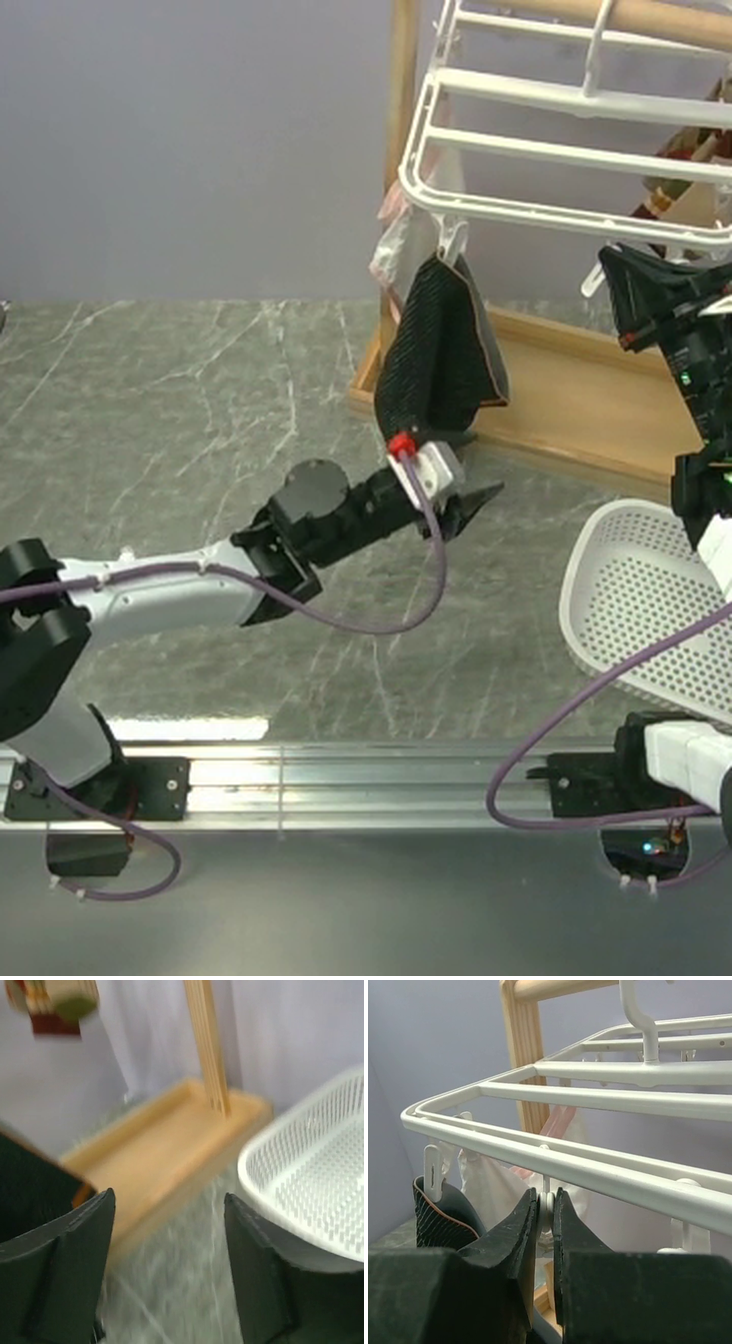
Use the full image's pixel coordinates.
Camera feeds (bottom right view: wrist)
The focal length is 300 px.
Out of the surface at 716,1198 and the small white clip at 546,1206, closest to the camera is the surface at 716,1198.
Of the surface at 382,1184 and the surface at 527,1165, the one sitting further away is the surface at 382,1184.
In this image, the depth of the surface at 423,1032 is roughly 0.702 meters.
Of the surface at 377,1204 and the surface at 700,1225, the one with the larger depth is the surface at 377,1204.
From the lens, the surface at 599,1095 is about 0.210 meters away.
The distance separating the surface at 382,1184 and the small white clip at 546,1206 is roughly 0.936 meters.
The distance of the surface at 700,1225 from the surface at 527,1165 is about 0.082 meters.
